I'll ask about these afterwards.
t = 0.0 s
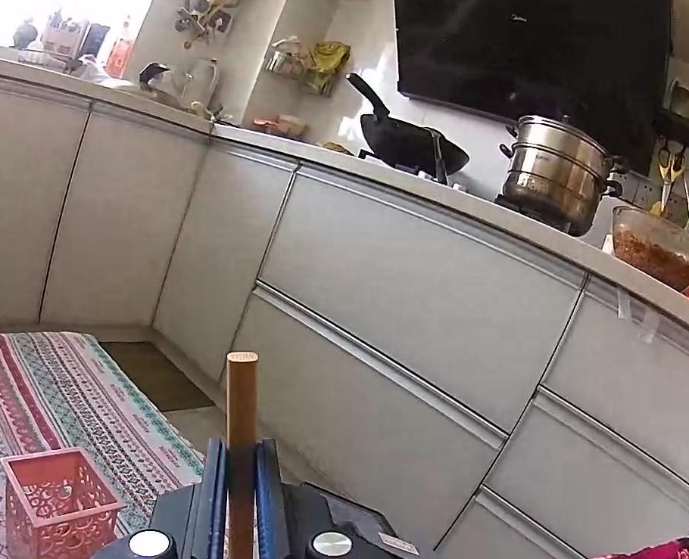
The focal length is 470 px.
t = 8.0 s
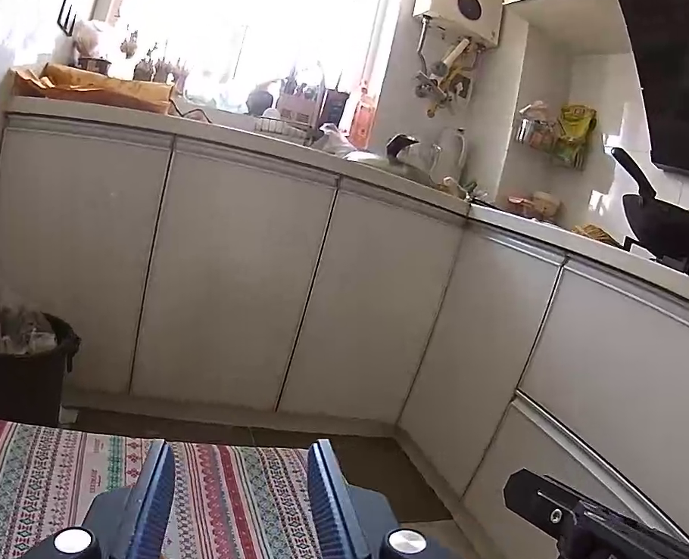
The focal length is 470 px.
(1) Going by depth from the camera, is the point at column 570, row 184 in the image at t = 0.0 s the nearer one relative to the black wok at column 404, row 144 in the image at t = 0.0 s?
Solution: Yes
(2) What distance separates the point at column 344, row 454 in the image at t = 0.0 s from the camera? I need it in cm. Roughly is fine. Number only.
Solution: 103
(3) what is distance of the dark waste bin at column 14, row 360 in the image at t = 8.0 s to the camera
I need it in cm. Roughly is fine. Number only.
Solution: 71
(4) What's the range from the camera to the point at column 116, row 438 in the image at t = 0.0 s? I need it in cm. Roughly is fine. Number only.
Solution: 51
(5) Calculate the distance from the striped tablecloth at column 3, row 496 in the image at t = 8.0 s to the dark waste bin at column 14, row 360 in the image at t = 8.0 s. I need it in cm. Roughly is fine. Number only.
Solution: 44
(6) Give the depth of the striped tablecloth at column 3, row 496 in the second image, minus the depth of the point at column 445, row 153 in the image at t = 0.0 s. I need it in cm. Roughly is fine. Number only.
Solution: -88
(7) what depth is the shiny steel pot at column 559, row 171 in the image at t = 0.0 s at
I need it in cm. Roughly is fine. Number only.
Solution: 102
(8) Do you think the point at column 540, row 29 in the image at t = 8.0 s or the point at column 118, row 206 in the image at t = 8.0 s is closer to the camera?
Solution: point at column 118, row 206 in the image at t = 8.0 s
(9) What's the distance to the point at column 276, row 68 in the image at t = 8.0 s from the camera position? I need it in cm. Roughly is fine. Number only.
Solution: 168
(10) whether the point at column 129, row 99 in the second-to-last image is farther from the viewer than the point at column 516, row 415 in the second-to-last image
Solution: Yes
